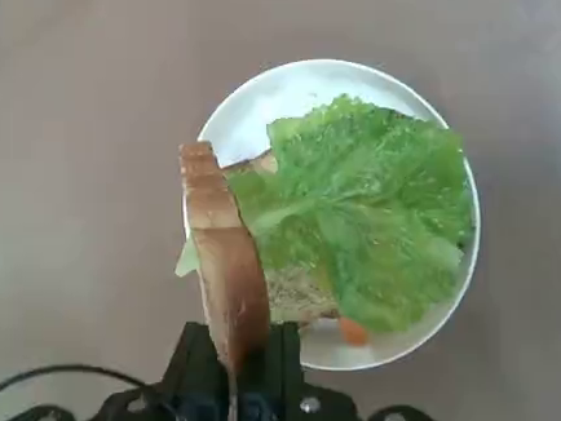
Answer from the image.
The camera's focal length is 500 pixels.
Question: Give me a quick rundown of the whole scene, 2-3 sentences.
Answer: A round white plate sits on a plain brownish-grey surface, with a big green lettuce leaf over a slice of bread and a bit of something orange near the edge. A dark gripper at the bottom of the view holds another slice of bread edge-on over the left side of the plate. A thin black cable runs in at the lower left.

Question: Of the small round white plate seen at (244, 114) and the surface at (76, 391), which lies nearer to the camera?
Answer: I'd say the small round white plate seen at (244, 114).

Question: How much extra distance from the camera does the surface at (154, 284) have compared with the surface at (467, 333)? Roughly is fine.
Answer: The surface at (154, 284) sits 9 cm further back.

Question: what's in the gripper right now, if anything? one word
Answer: Bread

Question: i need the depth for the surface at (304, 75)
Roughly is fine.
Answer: Around 29 cm.

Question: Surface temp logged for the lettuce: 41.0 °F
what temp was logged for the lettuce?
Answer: 41.0 °F

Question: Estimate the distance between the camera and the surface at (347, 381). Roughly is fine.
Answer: Close to 32 cm.

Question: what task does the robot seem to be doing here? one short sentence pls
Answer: It seems to be assembling a sandwich.

